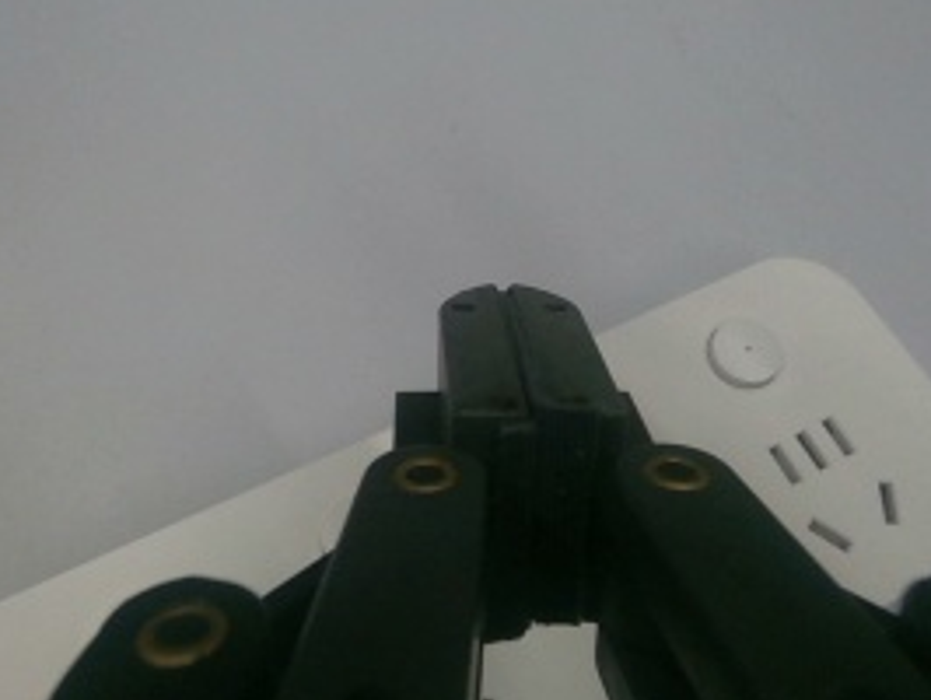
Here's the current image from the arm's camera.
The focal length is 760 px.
[request] Is the width of the round button greater than 3 centimetres? (yes/no)
[reply] no
[request] What 3D move in camera directions (left/right, up/down, forward/back) takes the strip @ (817,460) to the position of the round button @ (743,355)? I need it in cm.
[reply] left: 1.0 / up: 1.9 / forward: 0.8
